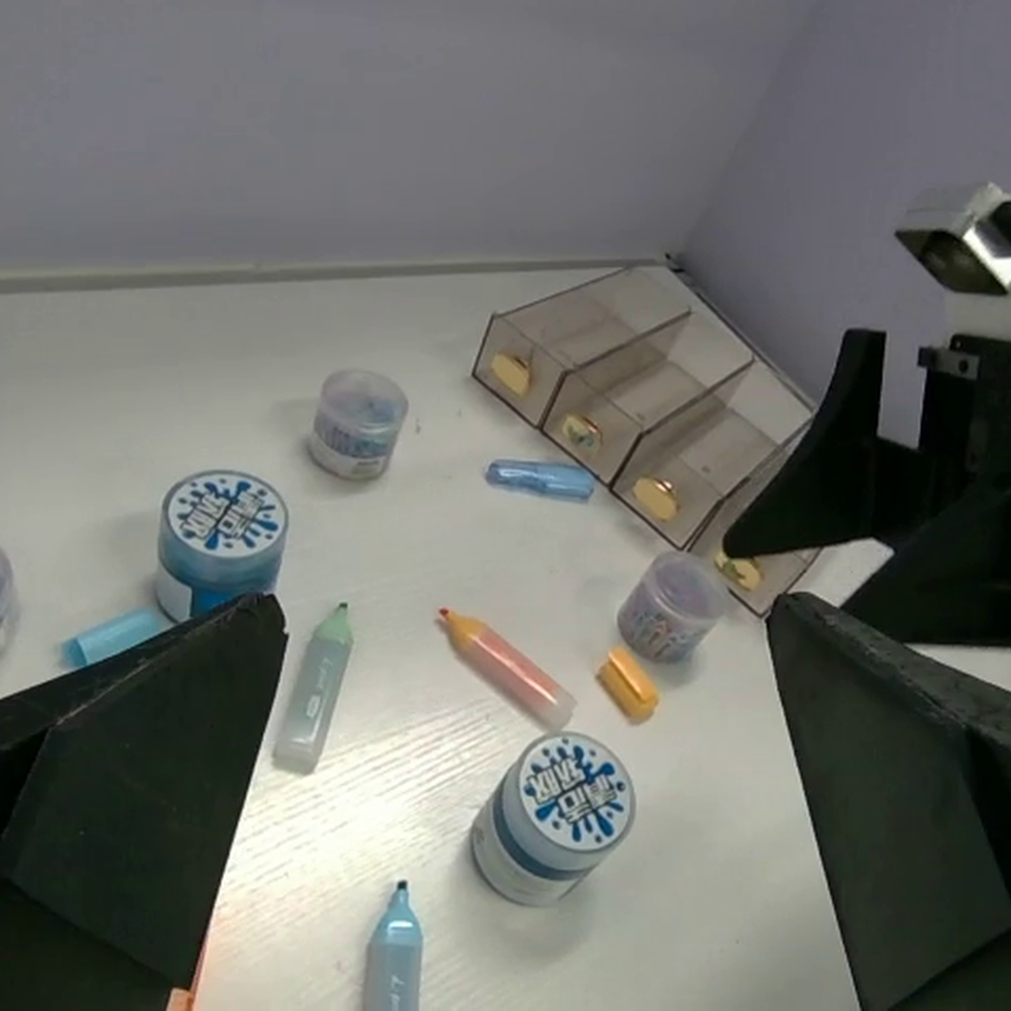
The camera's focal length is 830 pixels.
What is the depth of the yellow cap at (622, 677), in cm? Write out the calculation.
Real size ≈ 4.3 cm
Edges: (607, 658), (650, 712)
Size in the image = √((650 - 607)² + (712 - 658)²) = 69 px
Distance from the camera = focal length · real size / size in the image = 830 · 4.3 / 69 = 51.7 cm
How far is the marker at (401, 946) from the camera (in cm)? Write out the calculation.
Real size ≈ 2.4 cm
Edges: (369, 944), (422, 948)
Size in the image = √((422 - 369)² + (948 - 944)²) = 53 px
Distance from the camera = focal length · real size / size in the image = 830 · 2.4 / 53 = 37.6 cm
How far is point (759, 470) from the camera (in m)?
0.671
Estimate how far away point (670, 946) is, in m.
0.430
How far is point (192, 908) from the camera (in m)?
0.116
